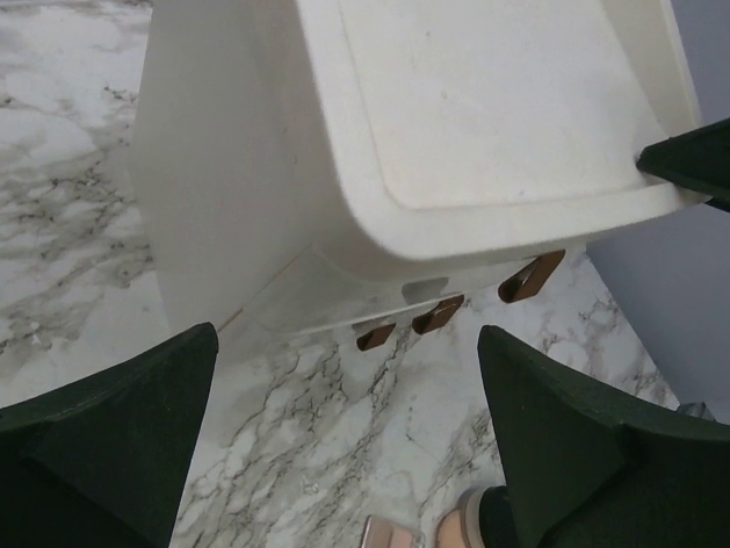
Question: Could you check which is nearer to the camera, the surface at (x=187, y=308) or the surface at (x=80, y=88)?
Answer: In this photo, of the surface at (x=187, y=308) and the surface at (x=80, y=88), the one closer to the camera is the surface at (x=187, y=308).

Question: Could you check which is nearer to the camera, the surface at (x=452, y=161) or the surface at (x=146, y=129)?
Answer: In this photo, of the surface at (x=452, y=161) and the surface at (x=146, y=129), the one closer to the camera is the surface at (x=452, y=161).

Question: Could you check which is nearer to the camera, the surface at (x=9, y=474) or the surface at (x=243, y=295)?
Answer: In this photo, of the surface at (x=9, y=474) and the surface at (x=243, y=295), the one closer to the camera is the surface at (x=9, y=474).

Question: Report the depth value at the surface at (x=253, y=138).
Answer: The z-distance from the camera to the surface at (x=253, y=138) is 16.6 cm.

